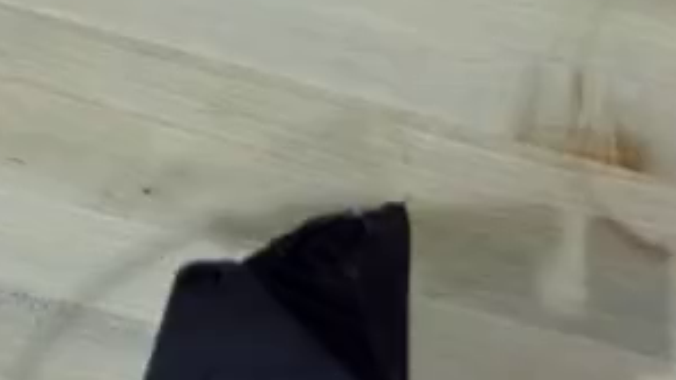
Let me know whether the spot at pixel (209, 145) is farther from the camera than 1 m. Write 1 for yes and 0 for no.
0

